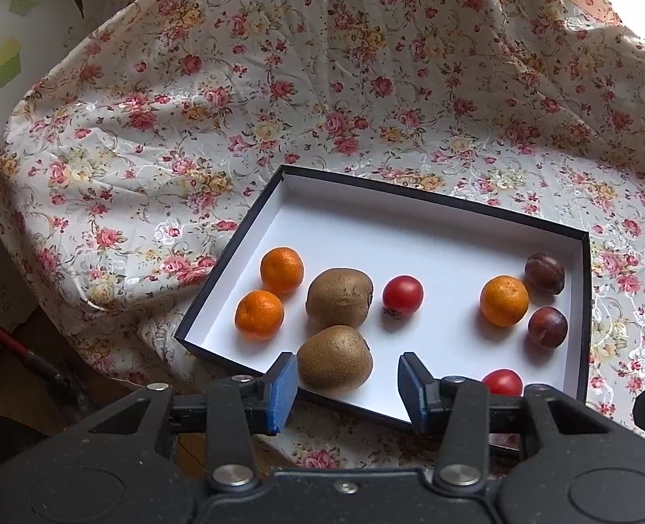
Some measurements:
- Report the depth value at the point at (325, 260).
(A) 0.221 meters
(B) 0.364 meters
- (B) 0.364 meters
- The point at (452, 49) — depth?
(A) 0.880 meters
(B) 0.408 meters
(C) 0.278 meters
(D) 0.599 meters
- (B) 0.408 meters
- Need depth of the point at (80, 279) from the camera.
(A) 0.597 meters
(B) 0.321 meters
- (B) 0.321 meters
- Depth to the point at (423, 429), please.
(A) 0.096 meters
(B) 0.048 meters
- (A) 0.096 meters
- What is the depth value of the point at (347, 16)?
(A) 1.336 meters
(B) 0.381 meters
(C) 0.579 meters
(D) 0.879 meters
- (B) 0.381 meters
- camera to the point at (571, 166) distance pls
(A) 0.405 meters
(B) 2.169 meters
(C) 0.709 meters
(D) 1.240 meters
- (A) 0.405 meters
